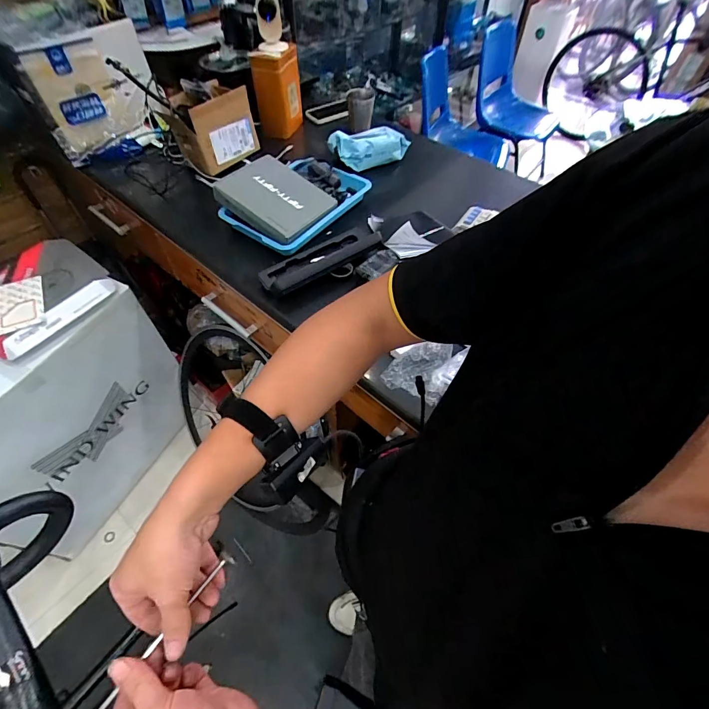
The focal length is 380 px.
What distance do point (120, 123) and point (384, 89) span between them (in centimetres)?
161.1

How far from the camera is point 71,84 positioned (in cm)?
102.4

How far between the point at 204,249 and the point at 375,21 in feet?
6.954

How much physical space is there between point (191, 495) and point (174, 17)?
64.89 inches

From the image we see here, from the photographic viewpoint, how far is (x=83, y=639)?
1.284 metres

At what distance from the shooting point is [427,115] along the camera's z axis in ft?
7.869

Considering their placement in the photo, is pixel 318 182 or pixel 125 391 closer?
pixel 318 182

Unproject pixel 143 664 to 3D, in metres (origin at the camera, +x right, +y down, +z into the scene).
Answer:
(-0.173, 0.253, 0.310)

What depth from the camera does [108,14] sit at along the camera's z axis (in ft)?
3.741

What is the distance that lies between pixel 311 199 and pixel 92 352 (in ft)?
2.417

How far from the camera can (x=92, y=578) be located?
1.248m

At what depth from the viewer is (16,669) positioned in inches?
11.28

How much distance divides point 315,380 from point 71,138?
4.051 ft

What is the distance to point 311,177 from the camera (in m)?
0.986

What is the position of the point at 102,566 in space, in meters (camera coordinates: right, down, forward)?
(-0.849, 0.713, 1.275)

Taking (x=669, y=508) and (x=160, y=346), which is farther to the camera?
(x=160, y=346)

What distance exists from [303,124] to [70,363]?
1010mm

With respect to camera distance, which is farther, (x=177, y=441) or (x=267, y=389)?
(x=177, y=441)

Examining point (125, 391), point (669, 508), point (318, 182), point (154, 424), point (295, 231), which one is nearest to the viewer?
point (669, 508)

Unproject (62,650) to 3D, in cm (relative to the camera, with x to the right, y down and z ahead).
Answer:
(-95.3, 96.7, 123.7)

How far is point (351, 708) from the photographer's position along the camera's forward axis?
0.894 feet

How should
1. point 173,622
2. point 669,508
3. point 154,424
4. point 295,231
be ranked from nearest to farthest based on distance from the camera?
point 669,508 → point 173,622 → point 295,231 → point 154,424

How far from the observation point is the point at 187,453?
1553 mm
